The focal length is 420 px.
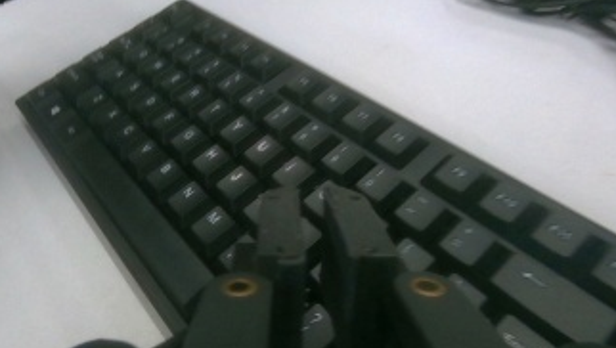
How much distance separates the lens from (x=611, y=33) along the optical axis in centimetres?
22.6

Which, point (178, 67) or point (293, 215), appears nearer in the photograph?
point (293, 215)

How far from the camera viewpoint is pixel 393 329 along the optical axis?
7.3 centimetres

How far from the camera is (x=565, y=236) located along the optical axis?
0.456 ft

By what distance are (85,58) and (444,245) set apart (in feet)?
0.751

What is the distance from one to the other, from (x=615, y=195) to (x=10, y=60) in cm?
37.1

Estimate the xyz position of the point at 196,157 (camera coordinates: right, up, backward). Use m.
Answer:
(-0.051, 0.007, -0.186)

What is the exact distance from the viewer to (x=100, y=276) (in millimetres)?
172

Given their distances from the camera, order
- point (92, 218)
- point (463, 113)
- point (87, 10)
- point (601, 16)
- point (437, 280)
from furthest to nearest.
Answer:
point (87, 10), point (601, 16), point (463, 113), point (92, 218), point (437, 280)

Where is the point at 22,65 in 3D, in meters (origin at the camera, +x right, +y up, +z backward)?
(-0.206, 0.078, -0.284)

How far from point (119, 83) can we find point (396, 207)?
0.166 meters

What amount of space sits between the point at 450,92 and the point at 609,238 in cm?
10.6

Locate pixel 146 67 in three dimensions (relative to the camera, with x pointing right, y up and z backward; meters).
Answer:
(-0.091, 0.060, -0.229)

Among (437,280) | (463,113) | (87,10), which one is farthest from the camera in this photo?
(87,10)

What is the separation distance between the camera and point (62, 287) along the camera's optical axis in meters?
0.170

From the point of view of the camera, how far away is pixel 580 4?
236mm

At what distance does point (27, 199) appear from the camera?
20.4cm

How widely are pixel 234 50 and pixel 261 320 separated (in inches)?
7.53

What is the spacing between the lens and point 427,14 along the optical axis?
0.882 ft

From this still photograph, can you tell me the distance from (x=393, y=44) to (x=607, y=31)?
0.106 metres

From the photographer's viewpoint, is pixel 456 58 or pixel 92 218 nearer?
pixel 92 218

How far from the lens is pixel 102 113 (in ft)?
0.689

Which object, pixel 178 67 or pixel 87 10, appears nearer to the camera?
pixel 178 67
